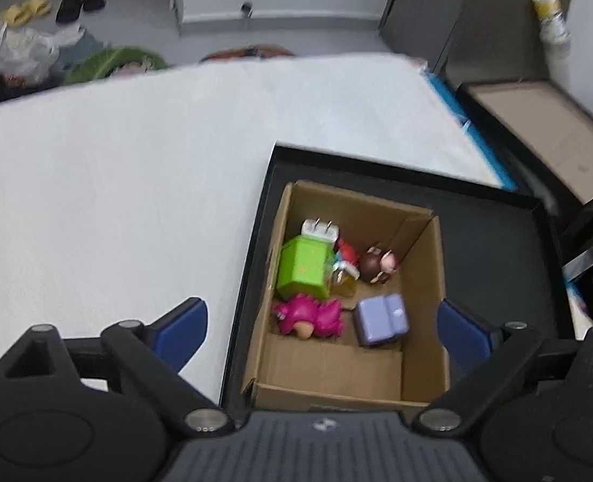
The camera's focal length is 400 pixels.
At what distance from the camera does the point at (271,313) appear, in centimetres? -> about 38.1 cm
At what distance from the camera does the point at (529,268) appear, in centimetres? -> about 47.7 cm
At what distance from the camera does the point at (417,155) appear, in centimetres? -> about 55.6 cm
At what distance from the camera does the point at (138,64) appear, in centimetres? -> about 120.3 cm
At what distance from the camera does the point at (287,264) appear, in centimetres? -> about 37.6 cm
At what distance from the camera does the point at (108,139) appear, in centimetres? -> about 48.9 cm
